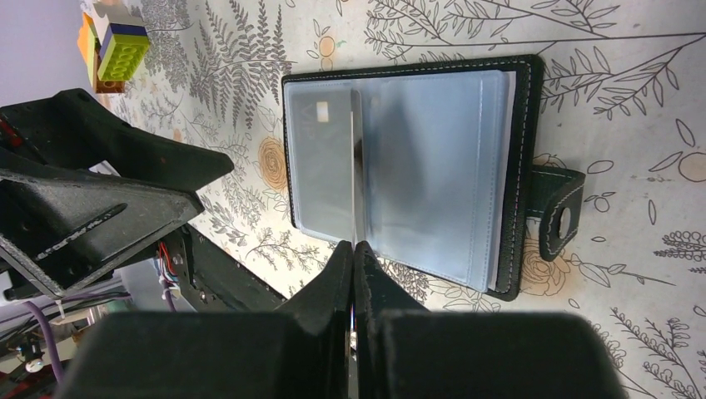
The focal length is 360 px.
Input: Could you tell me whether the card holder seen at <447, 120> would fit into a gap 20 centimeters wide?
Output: yes
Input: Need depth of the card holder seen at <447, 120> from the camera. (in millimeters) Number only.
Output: 155
